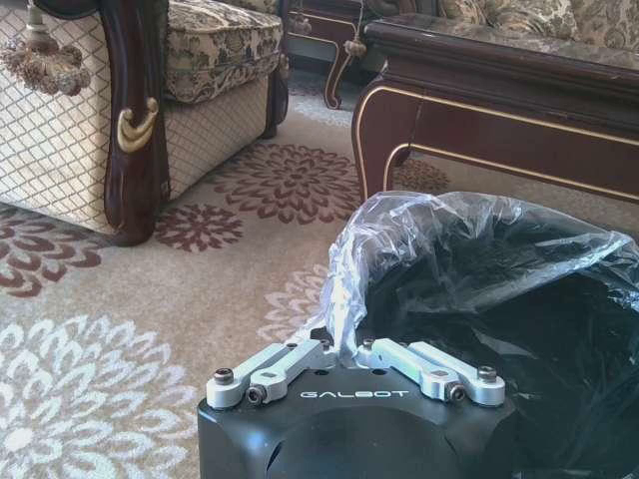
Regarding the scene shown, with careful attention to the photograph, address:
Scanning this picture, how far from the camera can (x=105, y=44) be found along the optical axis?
0.64 metres

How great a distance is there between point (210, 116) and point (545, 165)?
0.79m

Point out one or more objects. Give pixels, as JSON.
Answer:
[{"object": "liner", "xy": [420, 249]}]

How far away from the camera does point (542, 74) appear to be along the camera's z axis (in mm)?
620

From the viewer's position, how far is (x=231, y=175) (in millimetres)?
1228

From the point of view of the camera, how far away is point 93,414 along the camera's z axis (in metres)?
0.55

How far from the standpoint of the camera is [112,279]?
77.4 centimetres

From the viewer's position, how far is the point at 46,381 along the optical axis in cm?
58.0

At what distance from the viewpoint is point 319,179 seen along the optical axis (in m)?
1.30

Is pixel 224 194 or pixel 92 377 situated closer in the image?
pixel 92 377

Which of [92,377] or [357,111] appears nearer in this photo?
[92,377]

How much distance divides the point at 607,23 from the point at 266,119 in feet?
5.82

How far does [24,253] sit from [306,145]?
1004 mm

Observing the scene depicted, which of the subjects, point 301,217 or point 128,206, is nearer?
point 128,206

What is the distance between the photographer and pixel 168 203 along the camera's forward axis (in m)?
1.04

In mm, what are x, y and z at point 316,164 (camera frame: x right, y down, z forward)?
(-17, -288, 1398)

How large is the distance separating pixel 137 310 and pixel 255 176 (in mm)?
641

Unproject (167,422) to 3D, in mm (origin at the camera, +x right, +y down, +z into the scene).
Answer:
(-220, 254, 558)
